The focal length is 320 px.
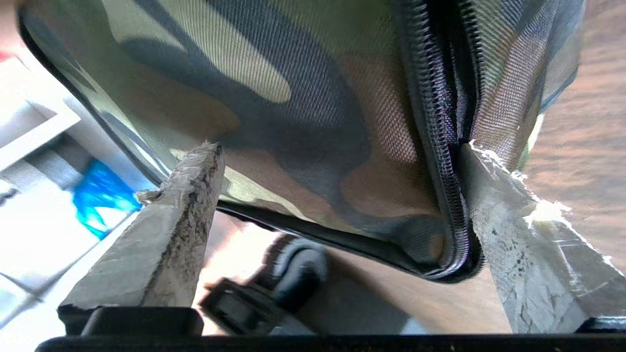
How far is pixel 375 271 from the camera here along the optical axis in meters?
0.599

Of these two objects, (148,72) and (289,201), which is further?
(289,201)

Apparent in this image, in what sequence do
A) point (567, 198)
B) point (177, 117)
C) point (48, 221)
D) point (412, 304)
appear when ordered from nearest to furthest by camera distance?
point (177, 117) < point (567, 198) < point (412, 304) < point (48, 221)

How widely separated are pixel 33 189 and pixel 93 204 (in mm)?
285

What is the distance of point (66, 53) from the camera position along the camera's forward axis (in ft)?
0.658

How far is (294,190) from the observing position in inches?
6.94

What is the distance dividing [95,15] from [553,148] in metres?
0.315

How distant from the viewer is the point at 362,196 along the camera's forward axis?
0.142 m

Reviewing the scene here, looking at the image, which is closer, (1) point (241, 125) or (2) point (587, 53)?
(1) point (241, 125)

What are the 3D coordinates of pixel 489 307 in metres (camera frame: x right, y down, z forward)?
(0.256, 0.190, 0.457)

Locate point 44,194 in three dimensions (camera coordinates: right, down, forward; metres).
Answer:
(-1.452, 0.093, 1.683)

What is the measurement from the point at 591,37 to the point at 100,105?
0.334 meters

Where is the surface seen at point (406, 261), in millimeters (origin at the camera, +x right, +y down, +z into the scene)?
(49, 44, 165)

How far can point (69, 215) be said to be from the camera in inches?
71.49

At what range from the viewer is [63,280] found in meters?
1.927

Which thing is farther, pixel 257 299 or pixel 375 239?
pixel 257 299

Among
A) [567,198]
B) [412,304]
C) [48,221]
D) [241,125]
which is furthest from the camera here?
[48,221]

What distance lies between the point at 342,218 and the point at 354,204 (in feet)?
0.078

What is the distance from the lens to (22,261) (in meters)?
1.793

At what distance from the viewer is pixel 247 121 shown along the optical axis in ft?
0.475

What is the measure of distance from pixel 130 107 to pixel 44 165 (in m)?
1.910

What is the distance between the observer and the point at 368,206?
148 mm

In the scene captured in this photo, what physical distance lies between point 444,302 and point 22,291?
2368 millimetres
